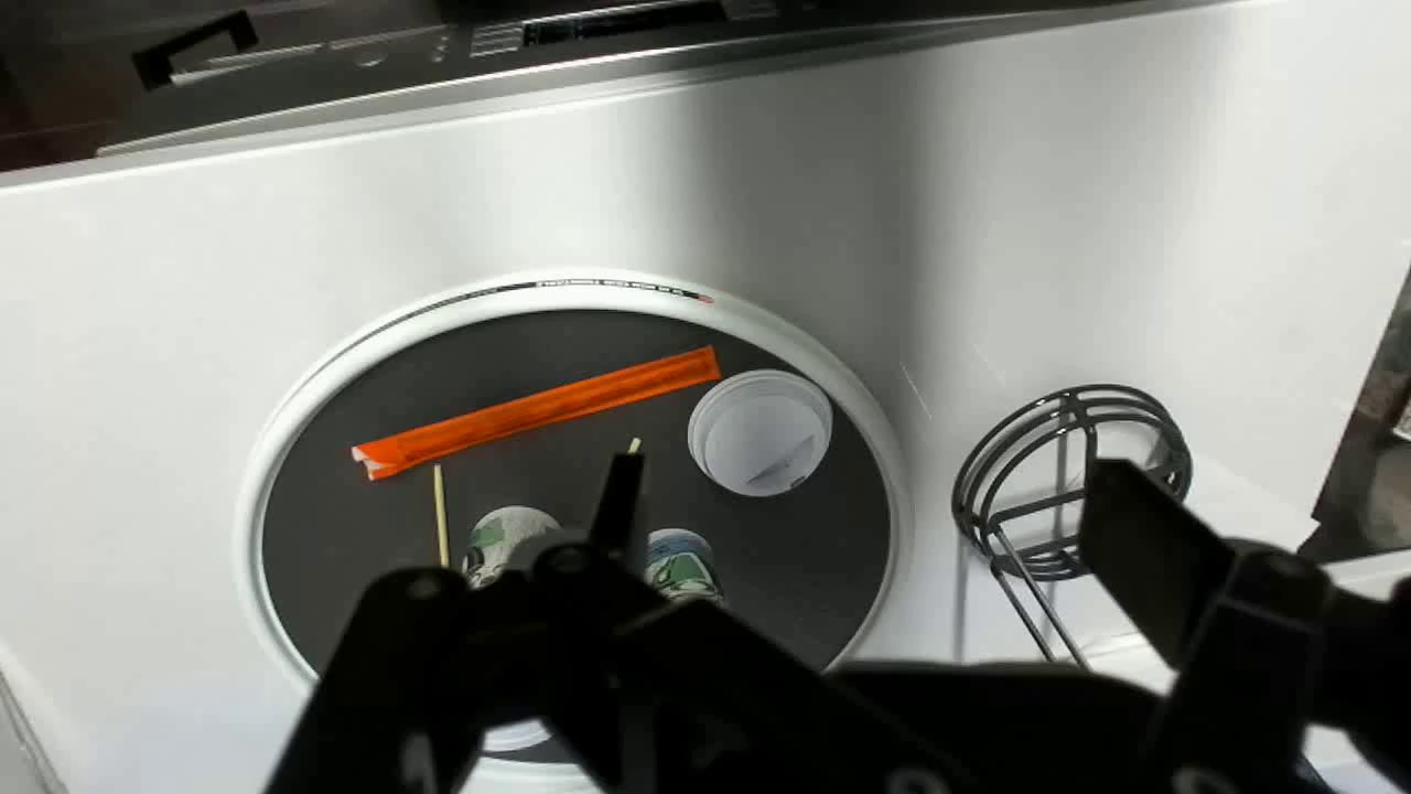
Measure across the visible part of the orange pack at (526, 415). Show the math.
Physical size ≈ 22.5 cm
Edge pixels: (363, 464), (717, 360)
Size in the image = √((717 - 363)² + (464 - 360)²) = 369 px
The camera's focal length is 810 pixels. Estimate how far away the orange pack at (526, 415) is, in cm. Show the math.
Distance = focal length × physical size / size in the image = 810 × 22.5 / 369 = 49.4 cm
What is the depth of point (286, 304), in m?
0.45
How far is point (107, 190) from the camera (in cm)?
40.9
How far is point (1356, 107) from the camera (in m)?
0.46
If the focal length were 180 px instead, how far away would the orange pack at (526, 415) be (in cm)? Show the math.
Distance = focal length × physical size / size in the image = 180 × 22.5 / 369 = 11.0 cm
